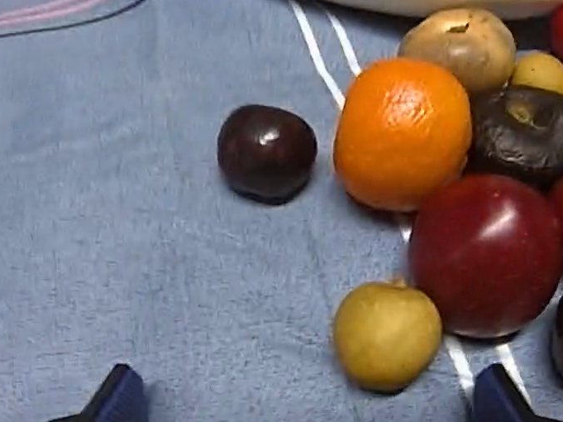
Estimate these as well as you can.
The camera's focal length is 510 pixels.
Question: Taking max over x of the image's centre point and the large orange at (405, 121), which would be picked, the object or the centre?
[a] the centre
[b] the object
Answer: [b]

Question: As a diptych made by cutting this image in two, which panel shows the glossy red fruit at (483, 248), left or right?
[a] left
[b] right
Answer: [b]

Question: After turning the picture upside down, would the large orange at (405, 121) end up nearer the bottom edge than the glossy red fruit at (483, 248)?
[a] no
[b] yes
Answer: [b]

Question: If the picture loses rows of pixels from its top, does the glossy red fruit at (483, 248) outlast the dark brown fruit at (267, 147)?
[a] yes
[b] no
Answer: [a]

Question: After swapping the dark brown fruit at (267, 147) with the glossy red fruit at (483, 248), is the glossy red fruit at (483, 248) on the left or right side of the dark brown fruit at (267, 147), as seen by the camera?
[a] left
[b] right
Answer: [a]

